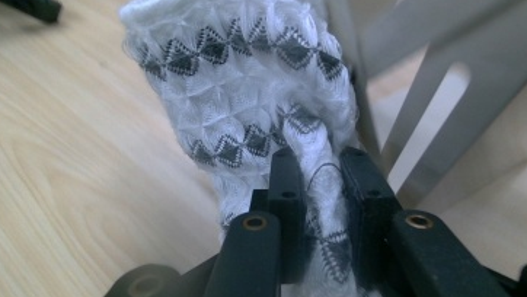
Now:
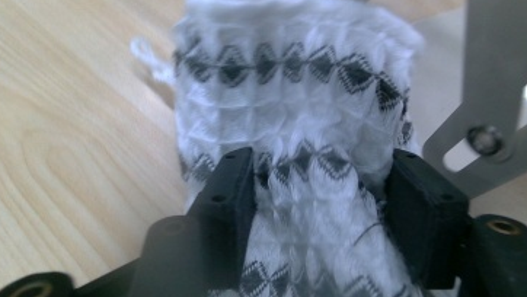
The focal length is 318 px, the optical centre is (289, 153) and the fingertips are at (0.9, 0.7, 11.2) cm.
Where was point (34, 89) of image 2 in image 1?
[90, 176]
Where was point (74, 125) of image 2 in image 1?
[120, 201]
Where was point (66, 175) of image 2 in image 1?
[116, 237]
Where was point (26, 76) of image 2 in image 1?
[85, 167]
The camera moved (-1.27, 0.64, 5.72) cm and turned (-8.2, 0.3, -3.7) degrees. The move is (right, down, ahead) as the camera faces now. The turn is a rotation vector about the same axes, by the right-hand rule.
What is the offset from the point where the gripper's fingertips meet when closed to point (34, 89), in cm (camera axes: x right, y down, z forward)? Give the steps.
Match in image 1: (90, 176)
Lens distortion: small
With the camera's turn undone = (90, 176) rotated by (8.2, -0.3, 3.7) degrees = (88, 117)
Disparity in x = 88 - 34 = 54 px
Pixels from centre = 88 - 289 = -201 px
Depth = (focal length * move right - pixels from centre * move ahead) / disparity = (318 * (-1.27) - (-201) * 5.72) / 54 = (-403.86 - (-1149.72)) / 54 = 745.86 / 54 = 13.8 cm
Right of the camera = (x - centre x) * depth / focal length = (34 - 289) * 13.8 / 318 = -11.1 cm
Down from the camera = (y - centre y) * depth / focal length = (89 - 153) * 13.8 / 318 = -2.8 cm
Offset = (right, down, depth) - fingertips = (-11.1, -2.8, 13.8) - (0.9, 0.7, 11.2) = (-12.0, -3.5, 2.6) cm
Would the fingertips close on that exact spot? no
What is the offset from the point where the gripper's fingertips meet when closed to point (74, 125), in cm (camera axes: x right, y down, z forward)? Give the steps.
Match in image 1: (120, 201)
Lens distortion: small
With the camera's turn undone = (120, 201) rotated by (8.2, -0.3, 3.7) degrees = (118, 144)
Disparity in x = 118 - 74 = 44 px
Pixels from centre = 118 - 289 = -171 px
Depth = (focal length * move right - pixels from centre * move ahead) / disparity = (318 * (-1.27) - (-171) * 5.72) / 44 = (-403.86 - (-978.12)) / 44 = 574.26 / 44 = 13.1 cm
Right of the camera = (x - centre x) * depth / focal length = (74 - 289) * 13.1 / 318 = -8.9 cm
Down from the camera = (y - centre y) * depth / focal length = (125 - 153) * 13.1 / 318 = -1.2 cm
Offset = (right, down, depth) - fingertips = (-8.9, -1.2, 13.1) - (0.9, 0.7, 11.2) = (-9.8, -1.9, 1.9) cm
Would the fingertips close on that exact spot? no
